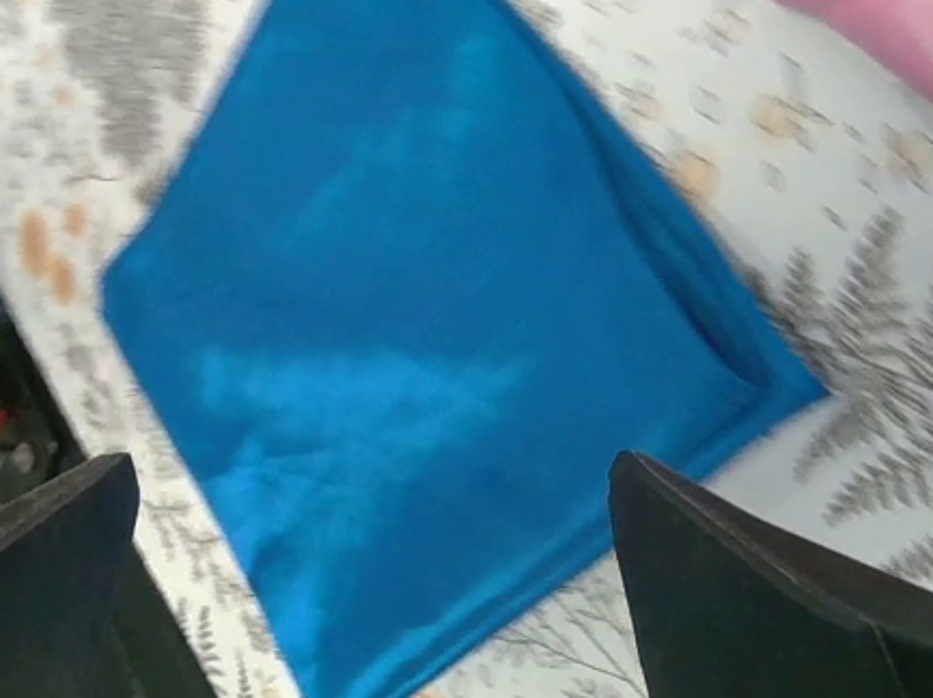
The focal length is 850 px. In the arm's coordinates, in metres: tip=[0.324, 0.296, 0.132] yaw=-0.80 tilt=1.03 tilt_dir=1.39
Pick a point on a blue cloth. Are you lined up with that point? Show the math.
Blue cloth: pixel (412, 289)
Spot straight below the gripper: (652, 405)
Error right in the picture: about -0.093 m
Error up in the picture: about 0.029 m
Picture right, in the arm's axes = (cos(yaw), sin(yaw)) = (cos(-0.80), sin(-0.80)) = (0.697, -0.717)
Picture up, in the arm's axes = (-sin(yaw), cos(yaw)) = (0.717, 0.697)
Move = error right * picture right + error up * picture up = -0.093 * (0.697, -0.717) + 0.029 * (0.717, 0.697) = (-0.044, 0.087) m
Goal = tip + move = (0.324, 0.296) + (-0.044, 0.087) = (0.280, 0.383) m
Length of the move = sqrt((-0.044)^2 + 0.087^2) = 0.097 m
Lined up (within 0.02 m)? 0.097 >= 0.02, so no
